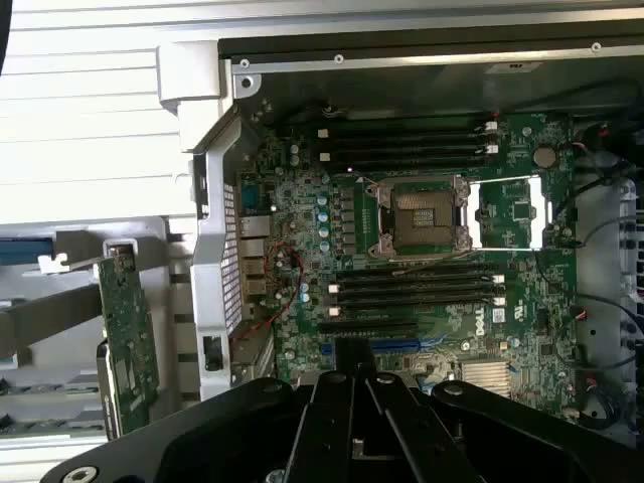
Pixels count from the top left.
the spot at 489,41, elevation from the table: 16 cm.
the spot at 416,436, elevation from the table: 30 cm.
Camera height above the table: 38 cm.
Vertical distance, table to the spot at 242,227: 5 cm.
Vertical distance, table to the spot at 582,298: 0 cm.
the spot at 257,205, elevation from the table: 2 cm.
